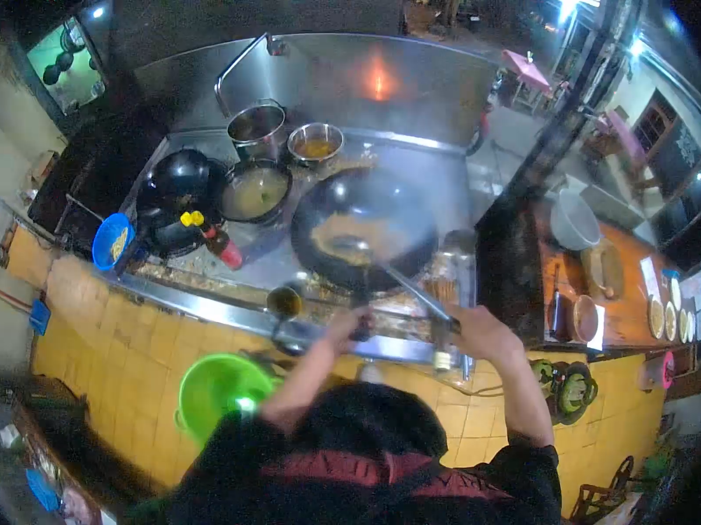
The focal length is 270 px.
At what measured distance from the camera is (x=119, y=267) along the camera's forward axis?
70.7cm

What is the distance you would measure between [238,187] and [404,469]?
2.994 ft

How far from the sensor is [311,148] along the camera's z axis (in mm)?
922

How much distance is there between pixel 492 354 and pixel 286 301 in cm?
52.2

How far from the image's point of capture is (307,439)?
295 mm

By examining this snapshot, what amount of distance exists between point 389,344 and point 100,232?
114.8 centimetres

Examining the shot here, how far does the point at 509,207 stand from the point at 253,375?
1.053m

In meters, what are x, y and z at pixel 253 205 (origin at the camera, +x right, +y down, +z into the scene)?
(-0.326, -0.194, 0.853)

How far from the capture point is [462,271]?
32.20 inches

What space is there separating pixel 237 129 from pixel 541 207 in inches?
44.73

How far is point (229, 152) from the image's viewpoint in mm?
887

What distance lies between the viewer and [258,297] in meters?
0.800

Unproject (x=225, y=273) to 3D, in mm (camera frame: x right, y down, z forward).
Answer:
(-401, 37, 807)

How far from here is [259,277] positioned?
799 millimetres

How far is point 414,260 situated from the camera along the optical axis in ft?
2.370

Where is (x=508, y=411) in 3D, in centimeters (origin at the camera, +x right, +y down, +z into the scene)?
(24.3, 22.2, 30.9)

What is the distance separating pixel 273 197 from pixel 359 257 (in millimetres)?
391

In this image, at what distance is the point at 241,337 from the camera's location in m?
1.303
